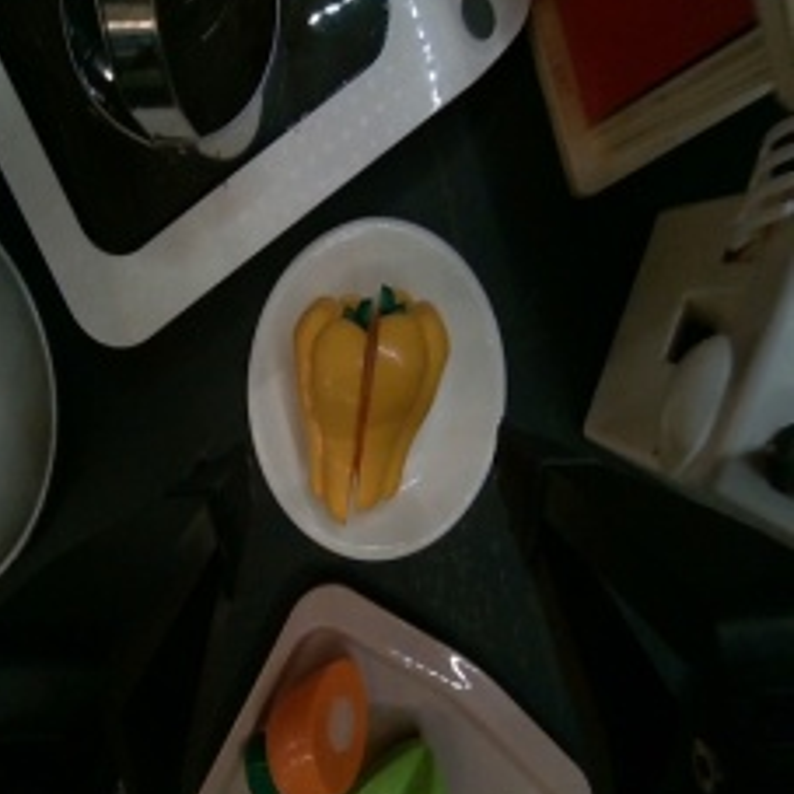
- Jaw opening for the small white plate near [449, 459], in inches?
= 3.9
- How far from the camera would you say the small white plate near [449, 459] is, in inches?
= 8.7
